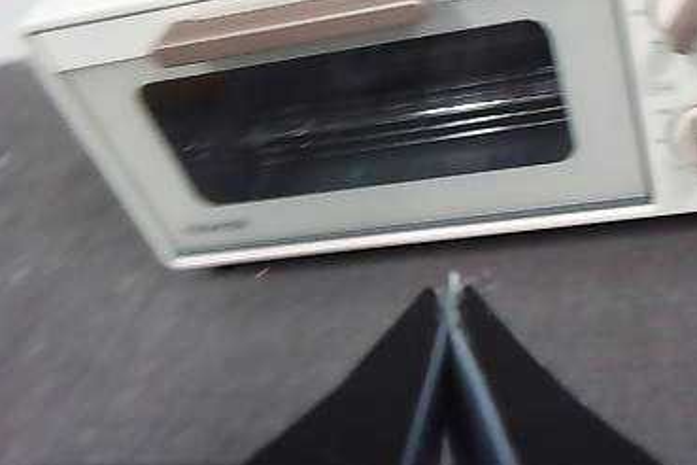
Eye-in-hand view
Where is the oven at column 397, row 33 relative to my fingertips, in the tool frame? Left by 2.5 cm, then down by 2.7 cm, then forward by 28.9 cm.
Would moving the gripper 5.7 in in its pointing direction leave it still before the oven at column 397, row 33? Yes.
